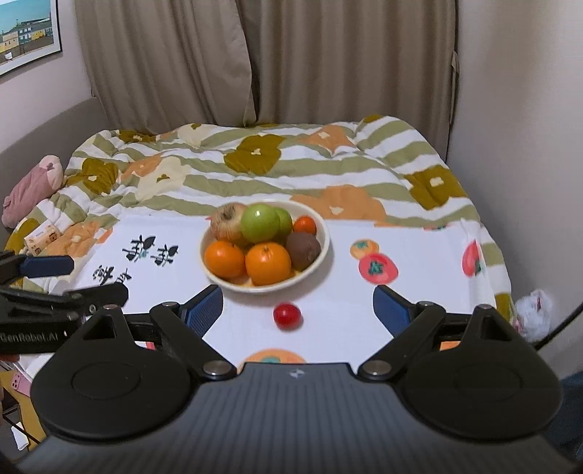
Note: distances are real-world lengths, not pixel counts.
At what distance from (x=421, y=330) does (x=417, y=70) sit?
57.55 inches

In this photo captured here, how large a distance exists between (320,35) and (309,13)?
0.13 meters

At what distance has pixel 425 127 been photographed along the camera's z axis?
132.5 cm

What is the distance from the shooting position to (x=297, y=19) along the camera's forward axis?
1.03 metres

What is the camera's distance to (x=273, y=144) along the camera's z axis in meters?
1.05

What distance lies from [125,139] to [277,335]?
153.3cm

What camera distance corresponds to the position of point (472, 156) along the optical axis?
3.390 ft

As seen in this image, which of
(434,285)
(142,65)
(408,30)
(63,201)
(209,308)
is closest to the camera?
(209,308)

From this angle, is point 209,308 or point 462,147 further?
point 462,147

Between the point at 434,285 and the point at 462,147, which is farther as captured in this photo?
the point at 462,147

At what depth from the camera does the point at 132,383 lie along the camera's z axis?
44 mm

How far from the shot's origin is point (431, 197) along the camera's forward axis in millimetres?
799

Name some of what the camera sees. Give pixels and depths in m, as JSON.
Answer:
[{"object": "bowl", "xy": [321, 233], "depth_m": 0.415}]

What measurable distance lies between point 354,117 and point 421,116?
382 mm

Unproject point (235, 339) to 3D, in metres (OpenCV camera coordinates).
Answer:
(-0.075, 0.144, 0.312)

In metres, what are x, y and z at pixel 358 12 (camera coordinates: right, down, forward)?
(0.304, -1.023, 0.990)

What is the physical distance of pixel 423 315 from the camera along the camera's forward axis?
82 mm

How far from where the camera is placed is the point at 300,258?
366mm
